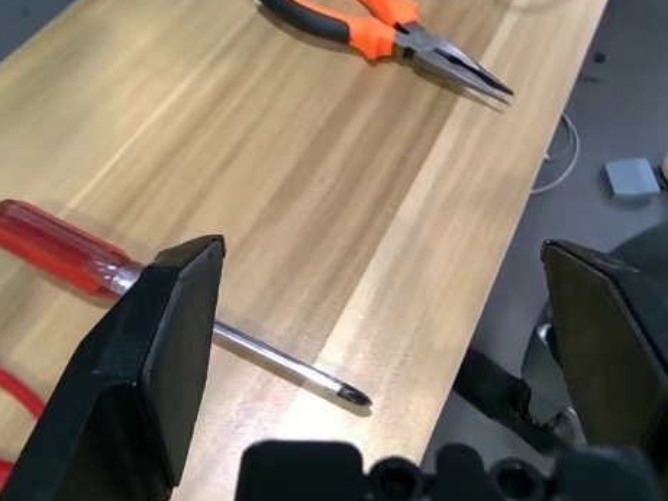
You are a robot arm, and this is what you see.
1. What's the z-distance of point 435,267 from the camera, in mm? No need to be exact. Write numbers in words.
Two hundred fifty-six millimetres.
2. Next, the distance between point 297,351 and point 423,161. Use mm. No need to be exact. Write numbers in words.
One hundred sixteen millimetres.
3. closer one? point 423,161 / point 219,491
Point 219,491.
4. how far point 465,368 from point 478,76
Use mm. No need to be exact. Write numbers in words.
Five hundred forty-nine millimetres.
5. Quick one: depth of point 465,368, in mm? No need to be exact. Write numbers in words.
Seven hundred eighty-one millimetres.
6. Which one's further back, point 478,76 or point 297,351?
Point 478,76.
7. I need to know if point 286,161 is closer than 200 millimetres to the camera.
No.
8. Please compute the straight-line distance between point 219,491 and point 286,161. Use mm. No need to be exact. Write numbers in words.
One hundred fifty-two millimetres.
